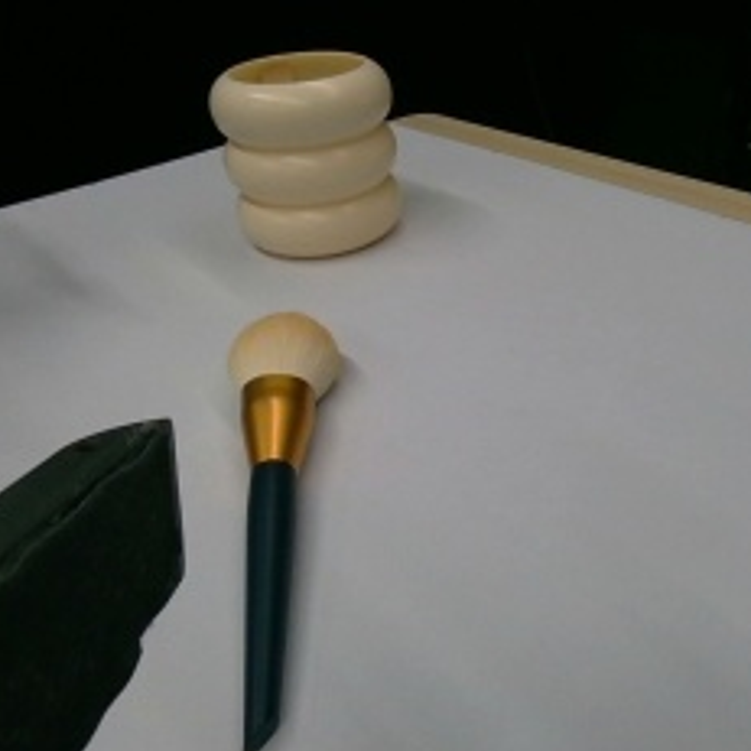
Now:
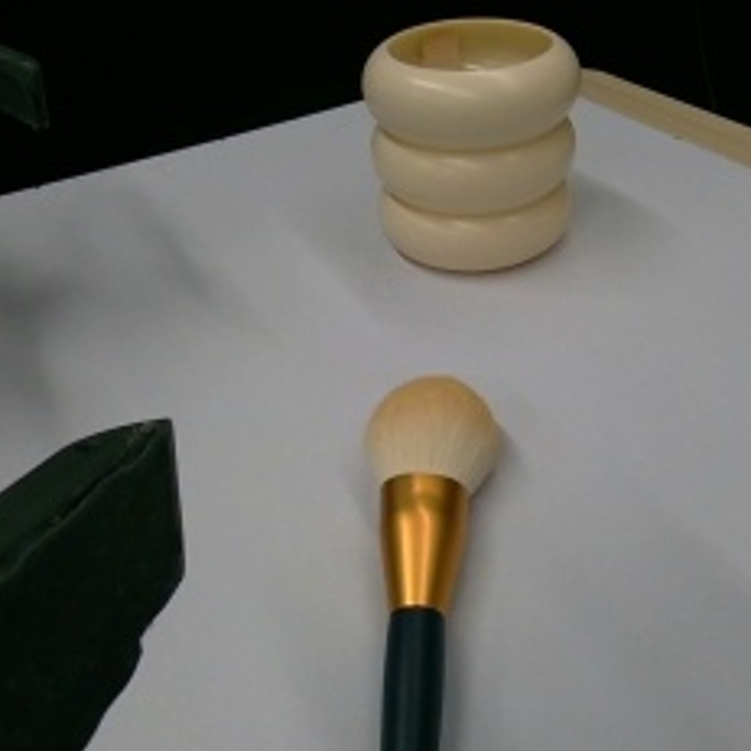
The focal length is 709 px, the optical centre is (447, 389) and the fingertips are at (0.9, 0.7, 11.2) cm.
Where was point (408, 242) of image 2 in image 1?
[262, 236]
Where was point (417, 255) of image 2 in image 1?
[272, 246]
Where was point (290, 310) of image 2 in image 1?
[162, 297]
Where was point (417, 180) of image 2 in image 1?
[264, 179]
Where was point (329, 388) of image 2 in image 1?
[199, 346]
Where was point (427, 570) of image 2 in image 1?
[280, 437]
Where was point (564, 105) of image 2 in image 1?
[380, 109]
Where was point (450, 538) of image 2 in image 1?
[299, 417]
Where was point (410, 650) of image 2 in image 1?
[266, 491]
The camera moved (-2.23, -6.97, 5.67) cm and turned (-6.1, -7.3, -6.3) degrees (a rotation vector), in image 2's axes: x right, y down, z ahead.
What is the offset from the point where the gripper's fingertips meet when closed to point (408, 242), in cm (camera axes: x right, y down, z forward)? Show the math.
Match in image 1: (262, 236)
Lens distortion: small
With the camera's turn undone = (262, 236) rotated by (6.1, 7.3, 6.3) degrees = (374, 145)
Shift in y = 145 - 242 = -97 px
Pixels from centre = 145 - 389 = -244 px
Depth = (focal length * move down - pixels from centre * move ahead) / shift = (709 * (-6.97) - (-244) * 5.67) / (-97) = (-4941.73 - (-1383.48)) / (-97) = -3558.25 / (-97) = 36.7 cm
Right of the camera = (x - centre x) * depth / focal length = (408 - 447) * 36.7 / 709 = -2.0 cm
Down from the camera = (y - centre y) * depth / focal length = (242 - 389) * 36.7 / 709 = -7.6 cm
From the fingertips = (right, down, depth) - fingertips = (-2.0, -7.6, 36.7) - (0.9, 0.7, 11.2) = (-2.9, -8.3, 25.5) cm
Would the fingertips close on that exact spot? no
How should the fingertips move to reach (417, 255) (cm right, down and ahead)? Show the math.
Match in image 1: (272, 246)
Lens distortion: small
With the camera's turn undone = (272, 246) rotated by (6.1, 7.3, 6.3) degrees = (383, 156)
Shift in y = 156 - 255 = -99 px
Pixels from centre = 156 - 389 = -233 px
Depth = (focal length * move down - pixels from centre * move ahead) / shift = (709 * (-6.97) - (-233) * 5.67) / (-99) = (-4941.73 - (-1321.11)) / (-99) = -3620.62 / (-99) = 36.6 cm
Right of the camera = (x - centre x) * depth / focal length = (417 - 447) * 36.6 / 709 = -1.5 cm
Down from the camera = (y - centre y) * depth / focal length = (255 - 389) * 36.6 / 709 = -6.9 cm
From the fingertips = (right, down, depth) - fingertips = (-1.5, -6.9, 36.6) - (0.9, 0.7, 11.2) = (-2.4, -7.6, 25.4) cm
Would the fingertips close on that exact spot? no
